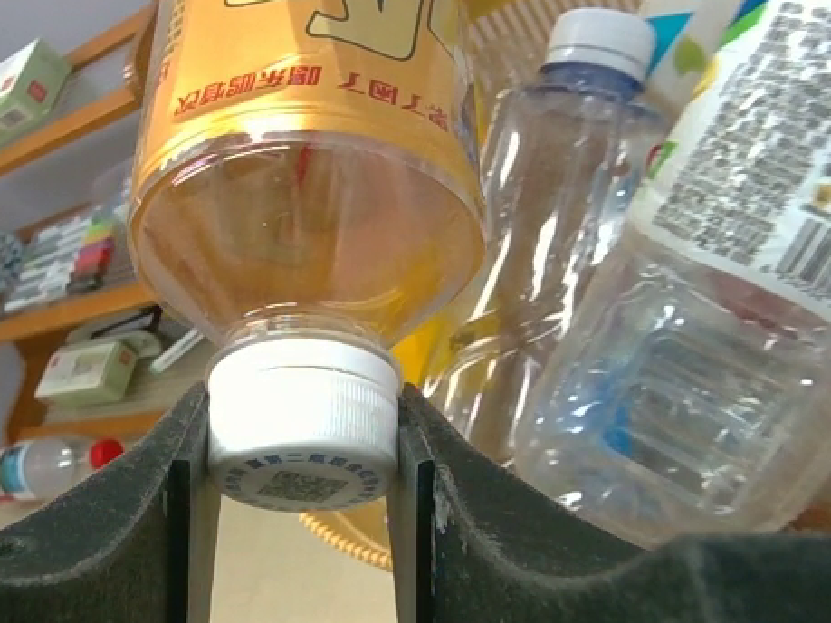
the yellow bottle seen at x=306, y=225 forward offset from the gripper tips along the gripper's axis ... 0.7 cm
